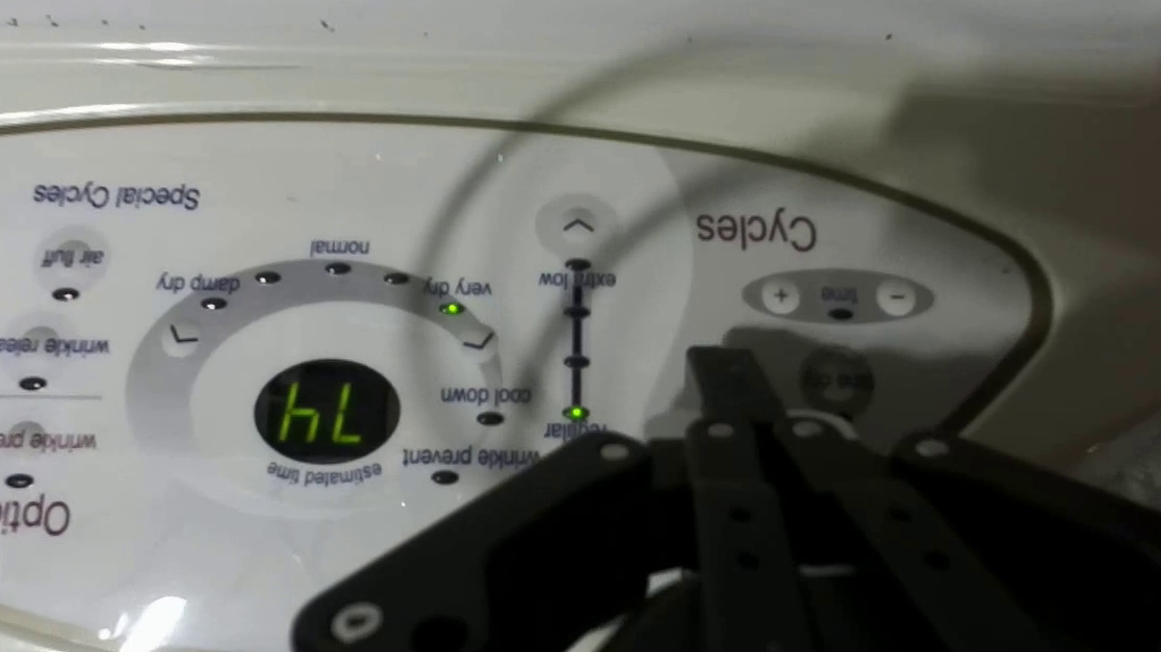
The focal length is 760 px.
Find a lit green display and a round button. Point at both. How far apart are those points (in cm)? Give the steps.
Lit green display: pixel (326, 410), depth ≈ 18.3 cm
Round button: pixel (836, 383), depth ≈ 18.8 cm
Offset across the image ≈ 12.4 cm
Depth offset = 18.8 − 18.3 = 0.5 cm
Straight-line distance = √(offset across the image² + depth offset²) = √(12.4² + 0.5²) = 12.4 cm
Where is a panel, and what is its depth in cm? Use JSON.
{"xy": [178, 568], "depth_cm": 17.5}
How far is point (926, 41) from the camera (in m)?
0.212
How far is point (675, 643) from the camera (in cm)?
8.5
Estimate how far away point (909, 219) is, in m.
0.200
